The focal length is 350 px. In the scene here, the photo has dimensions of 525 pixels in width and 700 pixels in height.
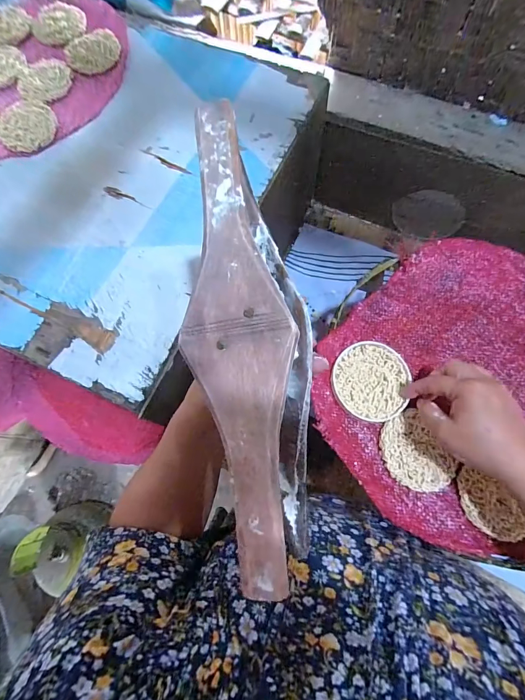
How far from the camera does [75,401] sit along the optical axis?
0.601 m

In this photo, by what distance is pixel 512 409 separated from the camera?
299 millimetres

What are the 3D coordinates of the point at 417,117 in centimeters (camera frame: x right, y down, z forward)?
(28.7, -42.9, 64.5)

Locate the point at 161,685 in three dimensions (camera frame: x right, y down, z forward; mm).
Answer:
(-50, 165, 170)

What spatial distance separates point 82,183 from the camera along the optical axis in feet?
1.471

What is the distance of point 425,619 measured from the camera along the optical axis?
0.237 meters

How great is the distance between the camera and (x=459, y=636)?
0.756 feet

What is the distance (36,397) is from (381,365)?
0.571 meters

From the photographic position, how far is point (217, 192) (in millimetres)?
195

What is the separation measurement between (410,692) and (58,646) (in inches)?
7.75

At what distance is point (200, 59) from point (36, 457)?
4.450 ft

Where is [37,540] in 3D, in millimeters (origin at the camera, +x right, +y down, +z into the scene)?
(-662, 560, 1022)

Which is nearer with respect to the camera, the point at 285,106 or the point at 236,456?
the point at 236,456

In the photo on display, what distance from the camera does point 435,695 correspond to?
7.55 inches

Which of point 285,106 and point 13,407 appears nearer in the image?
point 285,106

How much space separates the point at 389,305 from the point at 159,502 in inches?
13.01

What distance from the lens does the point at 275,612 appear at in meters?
0.220

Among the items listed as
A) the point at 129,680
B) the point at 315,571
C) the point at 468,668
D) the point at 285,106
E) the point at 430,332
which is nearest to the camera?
the point at 129,680

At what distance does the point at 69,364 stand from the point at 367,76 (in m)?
0.745

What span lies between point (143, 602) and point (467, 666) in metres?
0.206

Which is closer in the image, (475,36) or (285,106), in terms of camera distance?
(285,106)

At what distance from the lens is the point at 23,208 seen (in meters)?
0.449

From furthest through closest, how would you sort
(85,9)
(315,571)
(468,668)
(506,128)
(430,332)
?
1. (506,128)
2. (85,9)
3. (430,332)
4. (315,571)
5. (468,668)
